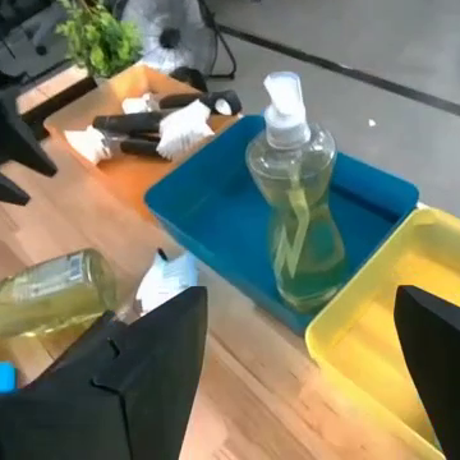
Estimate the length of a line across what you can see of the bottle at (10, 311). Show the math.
True span ≈ 5.8 cm
Opposite edges: (1, 281), (18, 334)
Span in the image = sqrt((18 - 1)^2 + (334 - 281)^2) = 56 px
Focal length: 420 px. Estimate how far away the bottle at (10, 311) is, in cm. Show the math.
Distance = focal length * true span / span in the image = 420 * 5.8 / 56 = 43.5 cm
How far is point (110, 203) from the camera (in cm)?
57.2
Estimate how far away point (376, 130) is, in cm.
189.4
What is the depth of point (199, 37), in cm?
220.3
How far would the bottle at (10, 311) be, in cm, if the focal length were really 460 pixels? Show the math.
Distance = focal length * true span / span in the image = 460 * 5.8 / 56 = 47.6 cm
